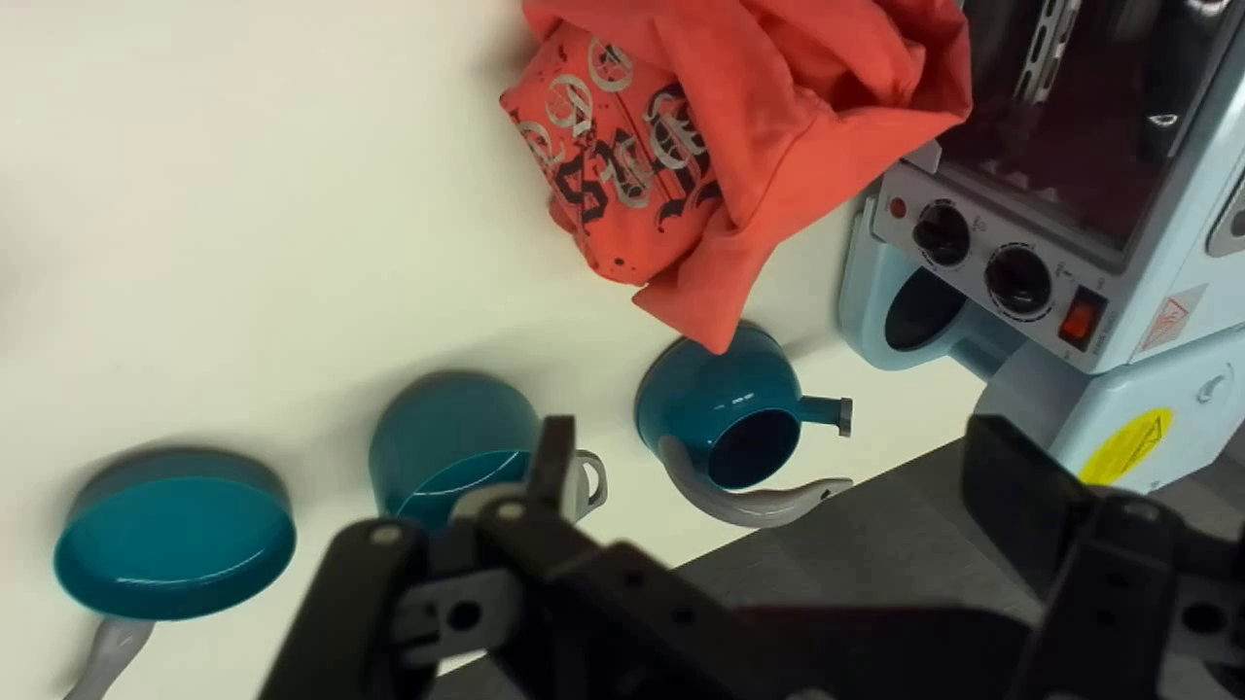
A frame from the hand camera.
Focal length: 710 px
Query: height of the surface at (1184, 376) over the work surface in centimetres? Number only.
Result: 21.1
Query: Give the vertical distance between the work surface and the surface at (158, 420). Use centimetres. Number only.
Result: 0.0
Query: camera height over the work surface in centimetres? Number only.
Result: 34.9
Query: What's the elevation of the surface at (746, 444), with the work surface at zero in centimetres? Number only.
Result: 4.7
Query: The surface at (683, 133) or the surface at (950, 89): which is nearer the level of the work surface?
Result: surface at (683, 133)
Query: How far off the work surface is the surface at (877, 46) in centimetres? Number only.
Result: 12.0
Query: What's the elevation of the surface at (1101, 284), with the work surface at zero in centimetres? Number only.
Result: 18.2
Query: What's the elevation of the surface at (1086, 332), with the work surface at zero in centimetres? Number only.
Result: 18.6
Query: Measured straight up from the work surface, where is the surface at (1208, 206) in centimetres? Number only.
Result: 20.1
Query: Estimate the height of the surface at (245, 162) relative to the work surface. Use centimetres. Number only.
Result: 0.0
